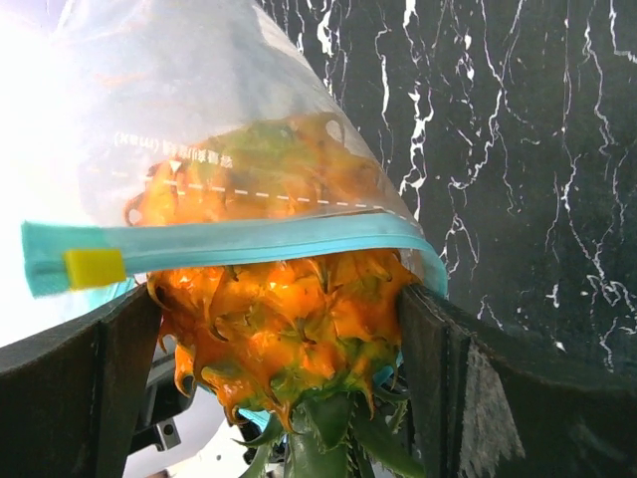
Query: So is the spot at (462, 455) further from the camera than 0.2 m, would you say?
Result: No
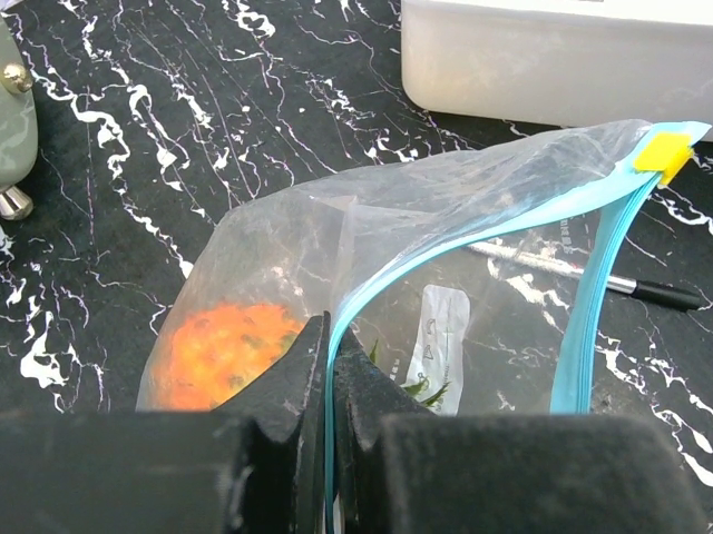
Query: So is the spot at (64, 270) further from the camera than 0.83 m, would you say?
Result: No
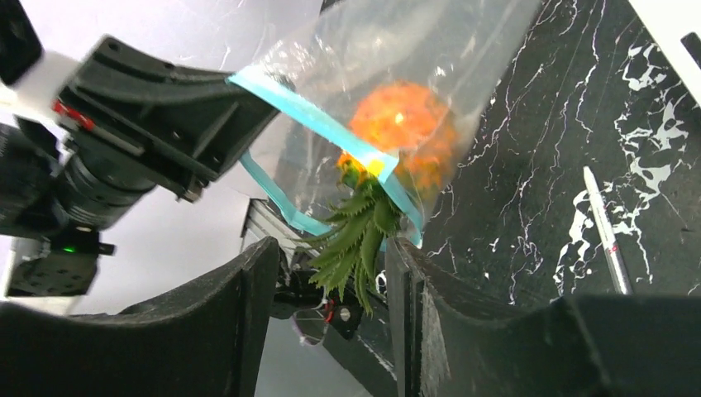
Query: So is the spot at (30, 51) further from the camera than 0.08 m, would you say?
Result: Yes
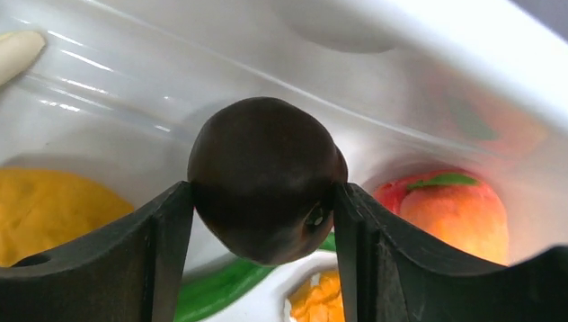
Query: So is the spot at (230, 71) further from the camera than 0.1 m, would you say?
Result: Yes
